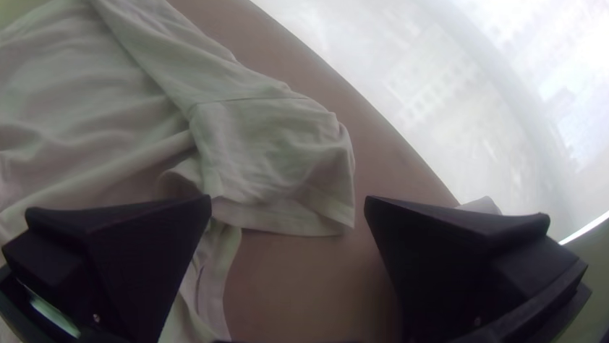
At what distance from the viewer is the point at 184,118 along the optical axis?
0.723 ft

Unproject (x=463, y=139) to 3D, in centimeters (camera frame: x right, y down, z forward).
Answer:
(37.0, -6.1, 48.7)

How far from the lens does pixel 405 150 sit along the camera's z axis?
0.349 meters

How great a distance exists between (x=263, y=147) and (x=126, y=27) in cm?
27.1

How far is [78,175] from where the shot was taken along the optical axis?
15.1cm

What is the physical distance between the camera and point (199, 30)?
0.277 metres

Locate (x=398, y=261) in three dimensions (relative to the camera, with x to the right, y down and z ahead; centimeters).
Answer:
(3.4, 3.4, 8.3)

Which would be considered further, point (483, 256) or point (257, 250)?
point (257, 250)

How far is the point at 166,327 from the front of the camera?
143 millimetres

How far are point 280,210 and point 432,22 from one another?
47.3cm

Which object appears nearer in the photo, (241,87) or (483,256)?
(483,256)

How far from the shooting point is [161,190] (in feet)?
0.590

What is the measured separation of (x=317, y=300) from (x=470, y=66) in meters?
0.500

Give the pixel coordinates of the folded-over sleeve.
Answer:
(274, 165)

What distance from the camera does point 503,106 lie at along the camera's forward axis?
1.272 feet

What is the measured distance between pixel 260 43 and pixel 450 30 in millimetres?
384

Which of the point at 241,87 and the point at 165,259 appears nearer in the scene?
the point at 165,259

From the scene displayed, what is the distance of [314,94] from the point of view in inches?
12.40
